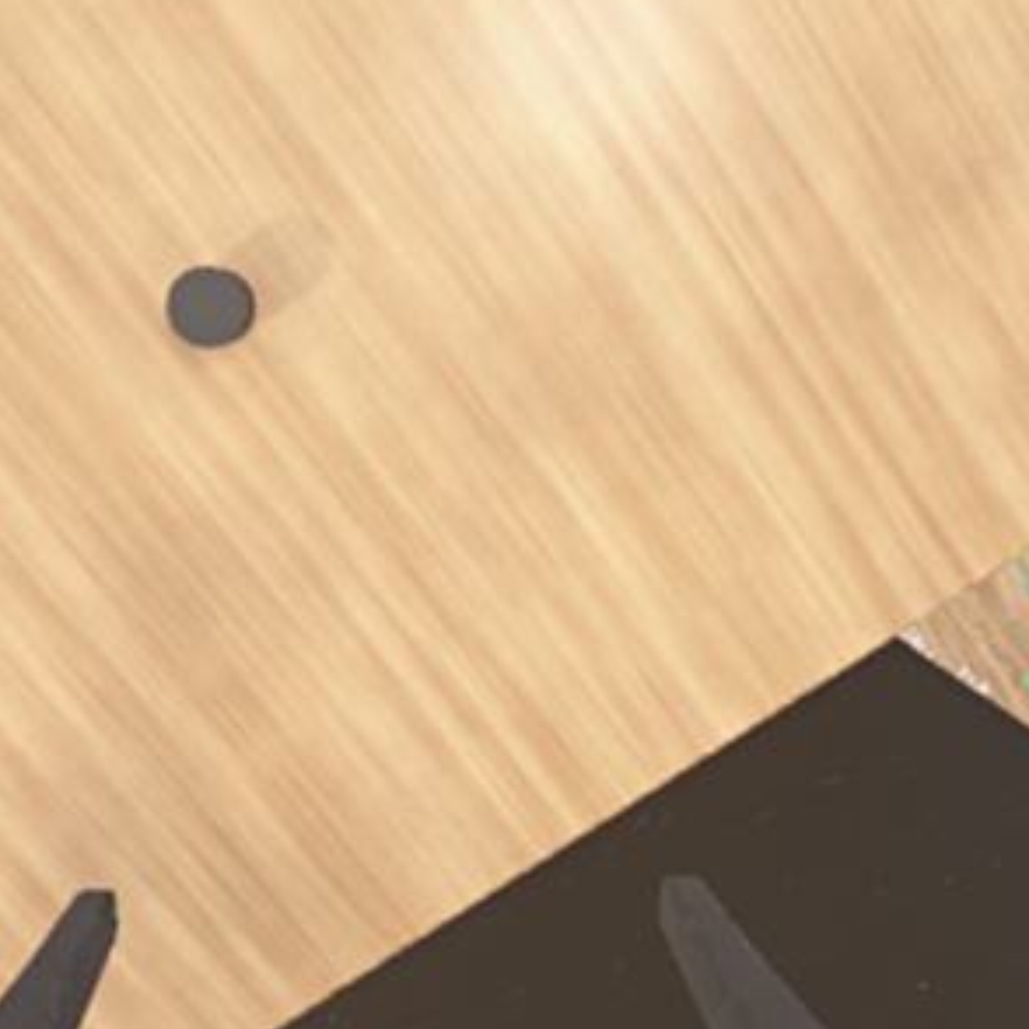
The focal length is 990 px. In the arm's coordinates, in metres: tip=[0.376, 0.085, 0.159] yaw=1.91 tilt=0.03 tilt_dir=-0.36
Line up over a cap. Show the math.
Cap: at (211, 306)
Spot straight below the gripper: (391, 598)
Offset right in the image ≈ -0.036 m
Offset up in the image ≈ 0.069 m
Image right, in the arm's axes = (cos(yaw), sin(yaw)) = (cos(1.91), sin(1.91)) = (-0.333, 0.943)
Image up, in the arm's axes = (-sin(yaw), cos(yaw)) = (-0.943, -0.333)
Move = offset right × image right + offset up × image up = -0.036 × (-0.333, 0.943) + 0.069 × (-0.943, -0.333) = (-0.053, -0.057) m
Goal = tip + move = (0.376, 0.085) + (-0.053, -0.057) = (0.323, 0.028) m
Length of the move = √((-0.053)² + (-0.057)²) = 0.078 m
Lined up already (within 0.02 m)? 0.078 ≥ 0.02, so no
